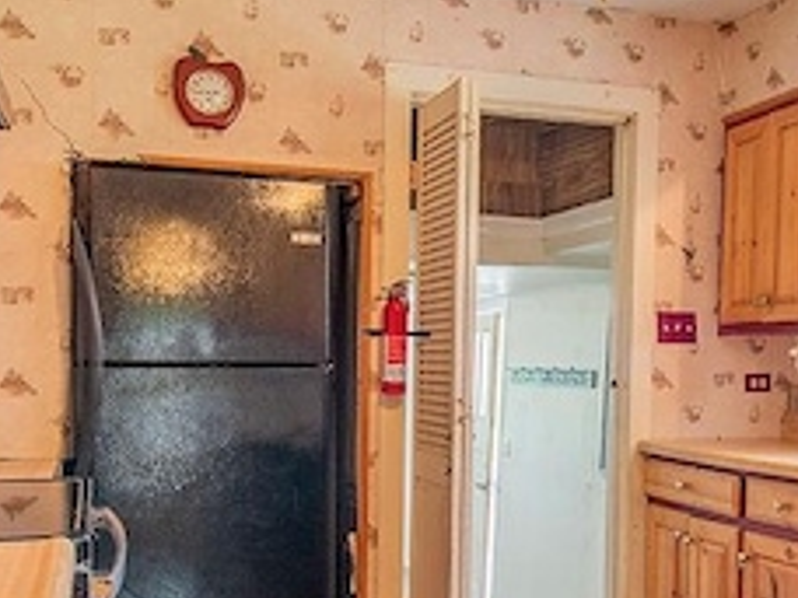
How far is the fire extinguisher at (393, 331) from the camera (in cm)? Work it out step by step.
Edges: (395, 281), (394, 396)
Physical size ≈ 37.0 cm
Apparent size = sqrt((395 - 394)^2 + (396 - 281)^2) = 115 px
Focal length ≈ 1090 px
Depth = focal length * physical size / apparent size = 1090 * 37.0 / 115 = 350.7 cm
